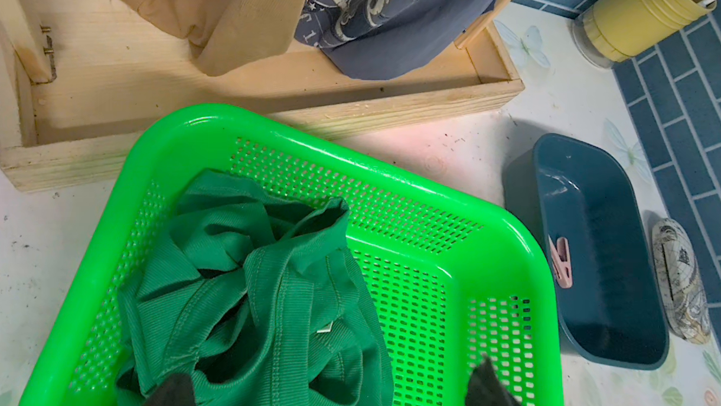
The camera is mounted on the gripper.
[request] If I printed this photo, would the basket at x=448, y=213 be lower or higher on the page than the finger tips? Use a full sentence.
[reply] In the photo, the basket at x=448, y=213 appears higher than the finger tips.
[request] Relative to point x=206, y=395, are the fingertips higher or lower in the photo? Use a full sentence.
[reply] The fingertips are higher in the photo.
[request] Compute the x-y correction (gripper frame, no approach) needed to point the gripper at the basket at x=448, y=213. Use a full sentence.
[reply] The sideways and vertical offset from the gripper's axis to the basket at x=448, y=213 is 11.2 centimetres right and 12.6 centimetres down.
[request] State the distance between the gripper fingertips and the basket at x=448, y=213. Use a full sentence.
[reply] From the end effector fingertips to the basket at x=448, y=213 it is 29.4 centimetres.
